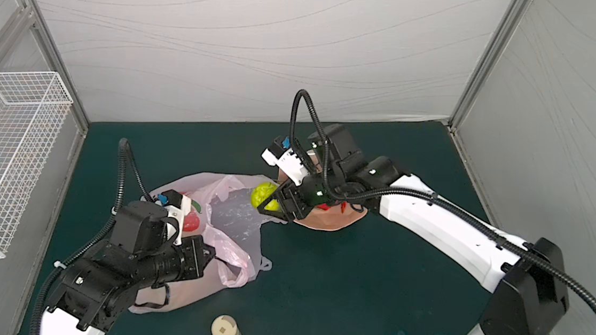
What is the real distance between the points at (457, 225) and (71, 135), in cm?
112.0
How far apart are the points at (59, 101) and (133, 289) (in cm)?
45.9
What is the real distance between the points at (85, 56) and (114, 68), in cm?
7.8
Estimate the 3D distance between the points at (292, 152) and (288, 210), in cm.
10.8
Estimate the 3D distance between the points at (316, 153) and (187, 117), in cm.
68.6
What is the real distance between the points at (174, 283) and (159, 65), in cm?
67.0
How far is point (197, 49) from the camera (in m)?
1.07
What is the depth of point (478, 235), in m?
0.49
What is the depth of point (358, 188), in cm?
58.9
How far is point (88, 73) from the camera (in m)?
1.13
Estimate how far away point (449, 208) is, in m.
0.52
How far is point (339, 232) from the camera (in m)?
0.92
